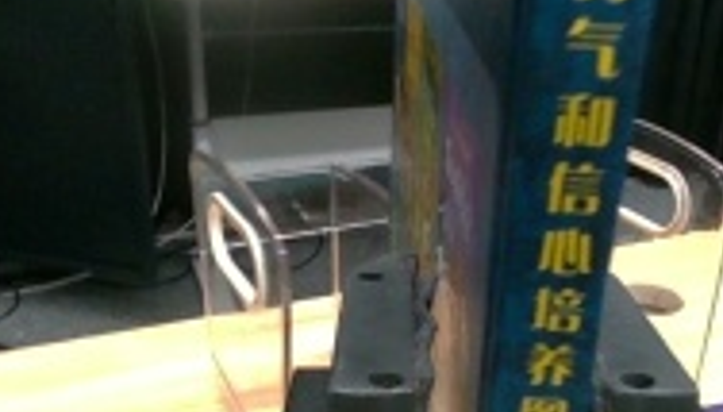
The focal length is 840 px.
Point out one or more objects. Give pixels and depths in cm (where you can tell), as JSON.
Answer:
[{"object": "clear rack", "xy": [240, 279]}, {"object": "blue book", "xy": [559, 202], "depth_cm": 6.5}]

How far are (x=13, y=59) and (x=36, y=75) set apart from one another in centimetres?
5.6

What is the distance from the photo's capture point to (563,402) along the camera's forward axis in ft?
0.230

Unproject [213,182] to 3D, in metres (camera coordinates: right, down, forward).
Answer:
(-0.072, -0.011, 0.415)

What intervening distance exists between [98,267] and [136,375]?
4.765 ft

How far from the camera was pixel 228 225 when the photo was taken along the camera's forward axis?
0.414 metres

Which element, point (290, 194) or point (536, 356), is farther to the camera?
point (290, 194)

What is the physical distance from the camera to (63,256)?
1.892 m

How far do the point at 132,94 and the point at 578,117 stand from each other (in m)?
1.686

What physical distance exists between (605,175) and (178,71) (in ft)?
6.433

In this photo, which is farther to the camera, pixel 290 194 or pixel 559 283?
pixel 290 194

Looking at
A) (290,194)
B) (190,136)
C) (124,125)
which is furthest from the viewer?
(190,136)

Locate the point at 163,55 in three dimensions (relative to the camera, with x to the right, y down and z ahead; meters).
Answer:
(-0.449, -0.338, 1.959)

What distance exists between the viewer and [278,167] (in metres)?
2.011

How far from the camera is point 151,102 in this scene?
1.996m

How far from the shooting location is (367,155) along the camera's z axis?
209.7 centimetres

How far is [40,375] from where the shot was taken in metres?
0.496

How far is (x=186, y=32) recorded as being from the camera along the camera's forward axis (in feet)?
6.265
